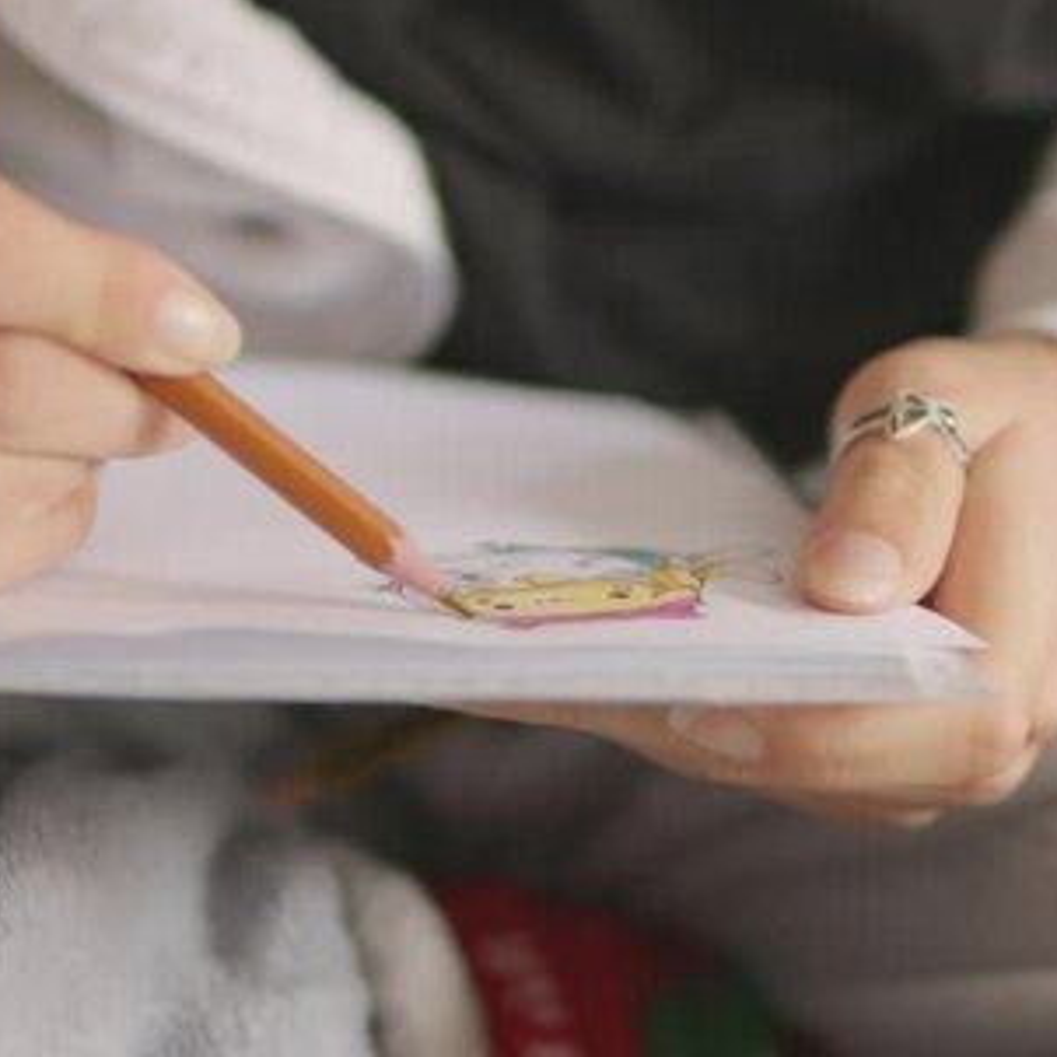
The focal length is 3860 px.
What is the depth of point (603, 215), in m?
0.77
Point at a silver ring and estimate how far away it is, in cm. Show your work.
Position in the image: (904, 425)
Endpoints: (838, 432), (957, 421)
Size in pixels = sqrt((957 - 838)**2 + (432 - 421)**2) = 120 px
Physical size ~ 1.9 cm
Distance = focal length * physical size / size in pixels = 3860 * 1.9 / 120 = 61.1 cm
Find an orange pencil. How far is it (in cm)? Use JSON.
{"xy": [176, 393], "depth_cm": 54.1}
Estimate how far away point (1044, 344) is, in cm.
70.6
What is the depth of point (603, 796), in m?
0.71
